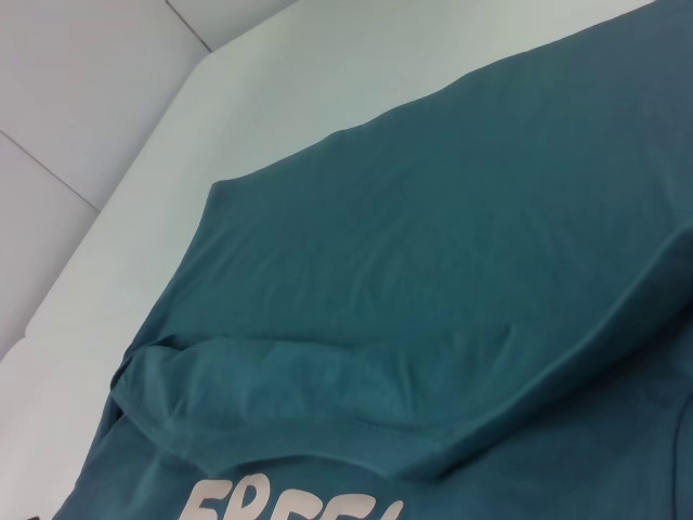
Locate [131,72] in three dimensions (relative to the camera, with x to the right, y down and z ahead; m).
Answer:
(-0.361, -0.312, 1.081)

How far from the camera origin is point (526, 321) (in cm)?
35.4

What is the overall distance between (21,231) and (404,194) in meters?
0.65

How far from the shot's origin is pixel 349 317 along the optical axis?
1.484ft

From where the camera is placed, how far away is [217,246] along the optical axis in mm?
653

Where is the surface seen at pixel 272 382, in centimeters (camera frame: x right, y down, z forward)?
(-5.6, 8.4, 46.0)

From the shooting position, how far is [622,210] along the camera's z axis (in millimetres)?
364

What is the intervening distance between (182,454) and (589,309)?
298mm

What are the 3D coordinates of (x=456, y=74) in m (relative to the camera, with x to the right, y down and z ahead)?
(0.091, -0.166, 0.581)

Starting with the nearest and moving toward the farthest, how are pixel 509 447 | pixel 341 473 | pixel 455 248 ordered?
pixel 509 447 < pixel 341 473 < pixel 455 248

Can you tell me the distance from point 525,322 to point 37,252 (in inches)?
31.27

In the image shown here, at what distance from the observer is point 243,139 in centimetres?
80.8

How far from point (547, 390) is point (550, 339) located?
0.121 ft

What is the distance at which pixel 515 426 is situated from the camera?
31.4cm

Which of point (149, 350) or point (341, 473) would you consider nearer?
point (341, 473)

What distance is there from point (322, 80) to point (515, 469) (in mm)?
568

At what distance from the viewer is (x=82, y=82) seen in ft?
3.33

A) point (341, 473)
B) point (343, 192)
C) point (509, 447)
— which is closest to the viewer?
point (509, 447)

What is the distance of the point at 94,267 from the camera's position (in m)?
0.85

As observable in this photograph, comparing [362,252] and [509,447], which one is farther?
[362,252]

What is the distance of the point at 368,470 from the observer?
1.170ft

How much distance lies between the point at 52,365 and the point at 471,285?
1.756ft

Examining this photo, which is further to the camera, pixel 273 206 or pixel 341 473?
pixel 273 206
